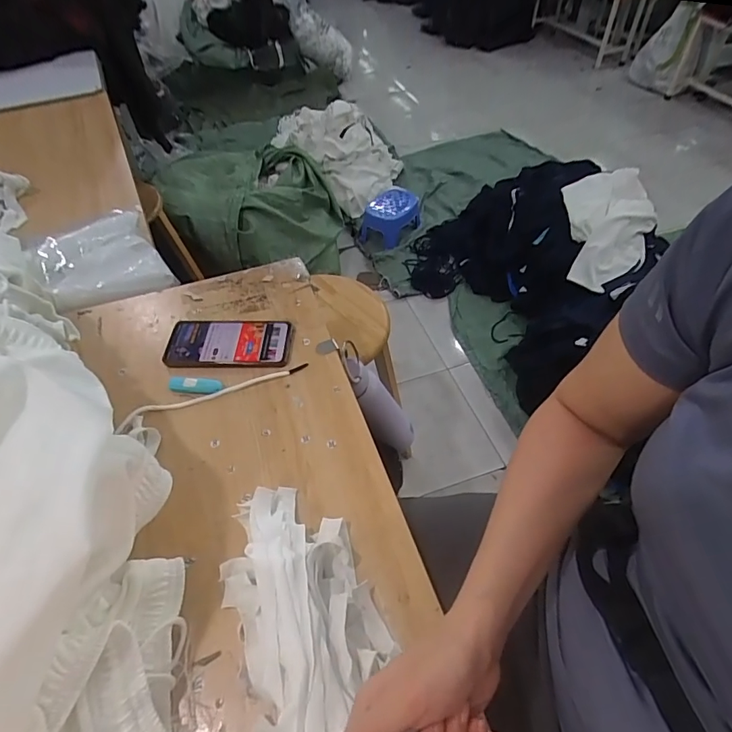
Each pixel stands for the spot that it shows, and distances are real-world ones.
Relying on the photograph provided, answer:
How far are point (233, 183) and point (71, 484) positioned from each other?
148.1 cm

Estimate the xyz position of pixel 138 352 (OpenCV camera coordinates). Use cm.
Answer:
(-30.9, -1.8, 63.3)

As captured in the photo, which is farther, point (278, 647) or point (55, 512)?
point (278, 647)

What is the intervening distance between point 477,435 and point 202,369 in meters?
1.02

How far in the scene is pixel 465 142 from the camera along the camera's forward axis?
228.5 cm

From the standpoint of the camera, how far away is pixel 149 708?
358mm

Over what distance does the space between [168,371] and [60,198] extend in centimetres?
62.2

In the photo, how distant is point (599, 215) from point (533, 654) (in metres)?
1.47

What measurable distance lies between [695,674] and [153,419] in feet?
1.78

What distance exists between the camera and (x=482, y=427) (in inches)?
57.12

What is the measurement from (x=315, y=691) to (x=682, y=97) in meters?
2.88

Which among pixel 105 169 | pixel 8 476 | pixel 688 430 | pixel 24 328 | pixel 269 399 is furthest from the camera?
pixel 105 169

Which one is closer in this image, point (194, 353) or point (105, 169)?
point (194, 353)

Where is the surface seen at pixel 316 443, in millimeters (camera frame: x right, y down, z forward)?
(-58, 90, 539)

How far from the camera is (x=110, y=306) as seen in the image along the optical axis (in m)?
0.70

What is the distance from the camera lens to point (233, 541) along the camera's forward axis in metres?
0.47

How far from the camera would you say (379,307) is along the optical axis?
960 mm

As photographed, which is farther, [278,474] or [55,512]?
[278,474]

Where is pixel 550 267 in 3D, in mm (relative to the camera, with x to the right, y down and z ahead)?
(622, -331, 1567)

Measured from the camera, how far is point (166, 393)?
1.923ft

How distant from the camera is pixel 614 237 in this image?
4.843ft

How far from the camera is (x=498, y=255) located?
169.4 cm

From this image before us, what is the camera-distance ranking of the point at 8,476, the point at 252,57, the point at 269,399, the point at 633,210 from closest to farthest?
the point at 8,476
the point at 269,399
the point at 633,210
the point at 252,57
